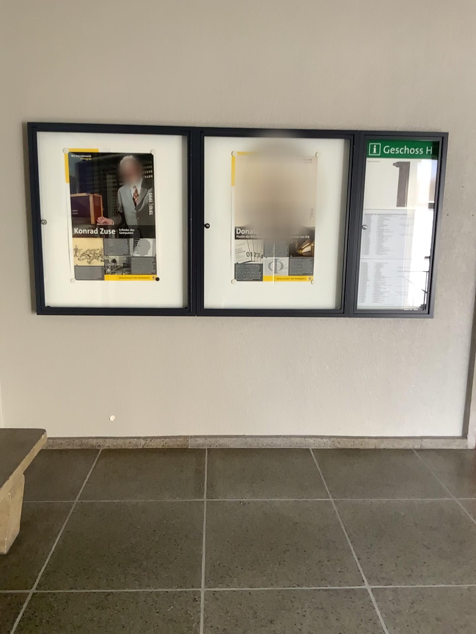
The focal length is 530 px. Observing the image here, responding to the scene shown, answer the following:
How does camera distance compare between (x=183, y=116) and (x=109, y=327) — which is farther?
(x=109, y=327)

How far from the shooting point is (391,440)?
352 centimetres

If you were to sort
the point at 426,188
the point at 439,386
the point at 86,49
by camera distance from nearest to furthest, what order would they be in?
the point at 86,49 < the point at 426,188 < the point at 439,386

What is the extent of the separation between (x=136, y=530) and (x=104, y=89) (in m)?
2.41

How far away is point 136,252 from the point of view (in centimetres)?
324

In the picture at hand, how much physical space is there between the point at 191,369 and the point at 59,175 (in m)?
1.42

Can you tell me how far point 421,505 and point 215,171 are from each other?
2202mm

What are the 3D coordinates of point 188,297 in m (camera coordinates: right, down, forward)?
(-0.32, -0.11, 3.31)

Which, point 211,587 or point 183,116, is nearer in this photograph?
point 211,587

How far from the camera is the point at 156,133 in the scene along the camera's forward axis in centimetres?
312

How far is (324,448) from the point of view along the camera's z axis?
3.46 metres

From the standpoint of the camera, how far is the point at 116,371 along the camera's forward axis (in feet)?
11.0

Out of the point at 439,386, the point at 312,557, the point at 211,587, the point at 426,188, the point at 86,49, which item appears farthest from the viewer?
the point at 439,386

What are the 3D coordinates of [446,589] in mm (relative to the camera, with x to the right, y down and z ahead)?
(842, 1116, 2152)

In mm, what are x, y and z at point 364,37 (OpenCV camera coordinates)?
(729, -1617, 3078)

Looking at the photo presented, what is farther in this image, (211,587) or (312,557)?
(312,557)

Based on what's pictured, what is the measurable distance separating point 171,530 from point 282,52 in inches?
105

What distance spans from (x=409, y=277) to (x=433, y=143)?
32.1 inches

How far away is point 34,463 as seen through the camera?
3.20 metres

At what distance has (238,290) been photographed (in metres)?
3.32

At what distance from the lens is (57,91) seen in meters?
3.06

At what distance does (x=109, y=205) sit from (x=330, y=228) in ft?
4.43

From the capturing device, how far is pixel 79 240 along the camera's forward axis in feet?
10.5
